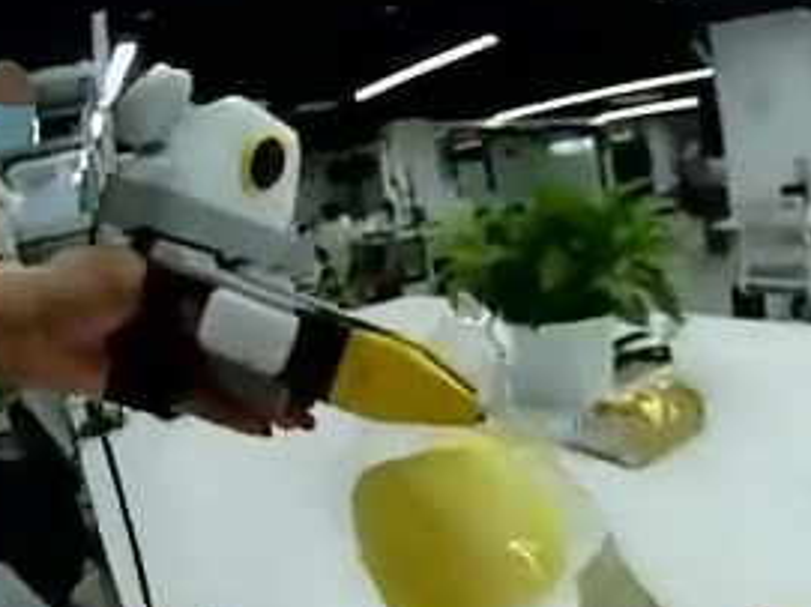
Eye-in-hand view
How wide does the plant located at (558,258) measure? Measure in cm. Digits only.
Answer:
18
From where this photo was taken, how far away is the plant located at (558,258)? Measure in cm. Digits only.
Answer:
80
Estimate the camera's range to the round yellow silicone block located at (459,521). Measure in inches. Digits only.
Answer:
8
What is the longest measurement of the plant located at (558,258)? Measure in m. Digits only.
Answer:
0.32
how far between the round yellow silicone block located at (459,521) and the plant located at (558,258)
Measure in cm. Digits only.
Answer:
63
